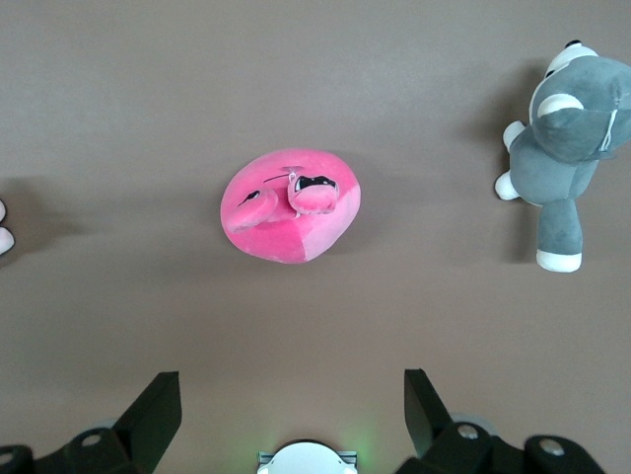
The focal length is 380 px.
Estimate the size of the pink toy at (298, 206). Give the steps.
True span ≈ 18.2 cm
Opposite edges: (221, 206), (359, 206)
Span in pixels = 359 - 221 = 138 px
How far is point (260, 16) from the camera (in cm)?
51.7
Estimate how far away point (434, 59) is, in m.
0.524
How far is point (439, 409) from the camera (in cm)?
11.8
